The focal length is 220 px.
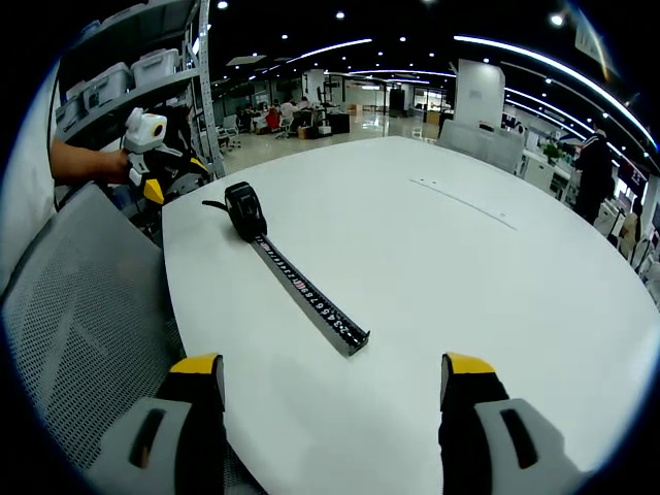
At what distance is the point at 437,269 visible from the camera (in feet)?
0.91

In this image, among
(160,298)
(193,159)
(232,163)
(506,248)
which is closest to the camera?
(160,298)

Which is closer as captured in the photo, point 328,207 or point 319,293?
point 319,293

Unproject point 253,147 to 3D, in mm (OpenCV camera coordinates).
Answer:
(-1639, -2182, 3825)

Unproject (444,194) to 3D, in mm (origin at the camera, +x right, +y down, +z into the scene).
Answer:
(266, -147, 461)

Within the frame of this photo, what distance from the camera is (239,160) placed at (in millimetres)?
3210

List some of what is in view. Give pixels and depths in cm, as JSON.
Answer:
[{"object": "case", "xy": [245, 209], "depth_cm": 31.0}, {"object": "blade", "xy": [309, 293], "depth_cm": 24.3}]

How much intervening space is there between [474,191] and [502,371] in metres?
0.49

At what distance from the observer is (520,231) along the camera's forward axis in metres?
0.35

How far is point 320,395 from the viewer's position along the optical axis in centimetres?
16.4

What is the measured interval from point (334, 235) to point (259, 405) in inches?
10.19

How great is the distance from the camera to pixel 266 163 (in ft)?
2.21

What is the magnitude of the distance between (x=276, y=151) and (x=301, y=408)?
390.4cm

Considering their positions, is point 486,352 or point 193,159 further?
point 193,159

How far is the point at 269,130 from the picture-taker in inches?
183.88

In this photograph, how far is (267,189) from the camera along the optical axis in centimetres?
49.7

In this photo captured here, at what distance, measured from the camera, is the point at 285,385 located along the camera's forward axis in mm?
171

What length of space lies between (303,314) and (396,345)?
10.5cm
